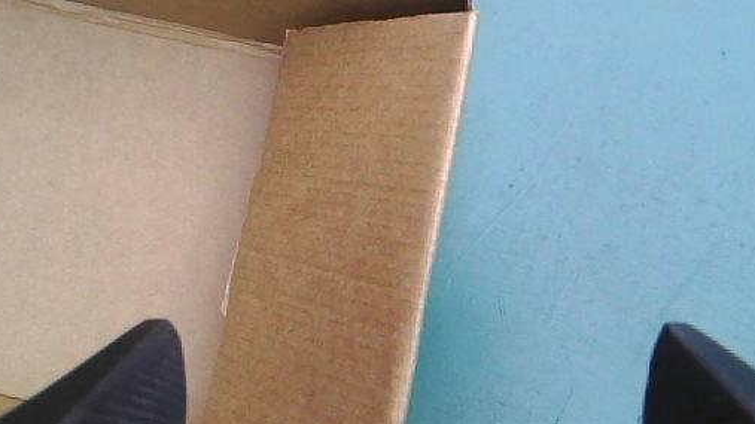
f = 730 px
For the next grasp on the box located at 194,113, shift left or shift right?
left
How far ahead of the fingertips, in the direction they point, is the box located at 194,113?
0.223 m
